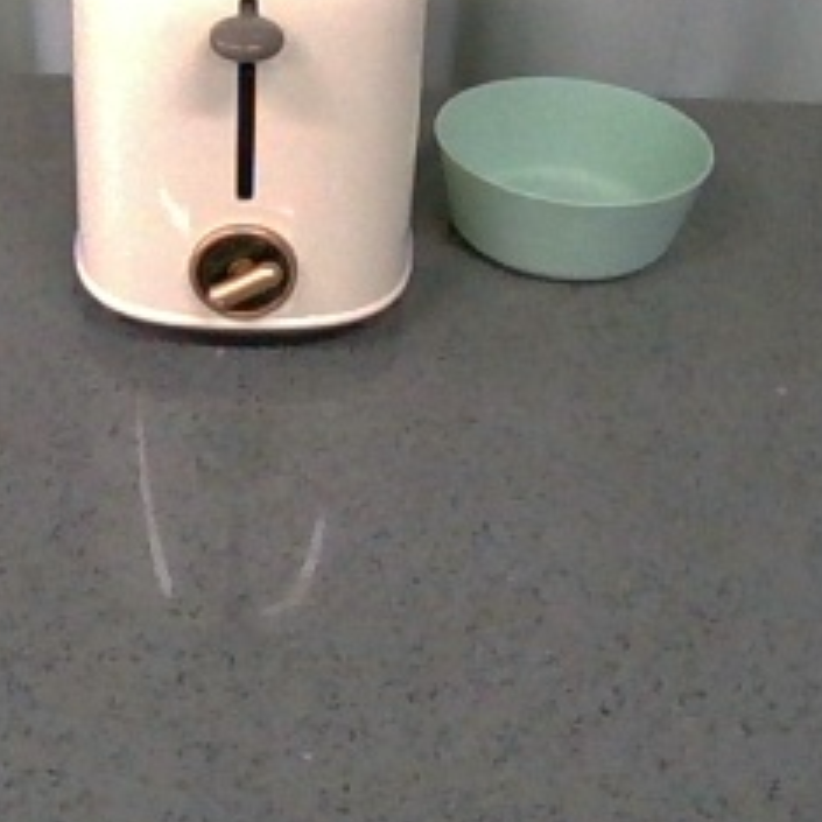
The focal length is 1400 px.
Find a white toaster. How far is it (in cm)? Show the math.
Pixel: (250, 29)
Endpoints: (75, 62), (421, 62)
Apparent size = 421 - 75 = 346 px
Physical size ≈ 12.1 cm
Distance from the camera = focal length · physical size / apparent size = 1400 · 12.1 / 346 = 49.0 cm
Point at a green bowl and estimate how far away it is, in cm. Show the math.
Pixel: (575, 166)
Endpoints: (449, 178), (704, 178)
Apparent size = 704 - 449 = 255 px
Physical size ≈ 11.4 cm
Distance from the camera = focal length · physical size / apparent size = 1400 · 11.4 / 255 = 62.6 cm
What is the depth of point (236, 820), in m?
0.361
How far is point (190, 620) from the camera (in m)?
0.423
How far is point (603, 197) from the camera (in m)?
0.652
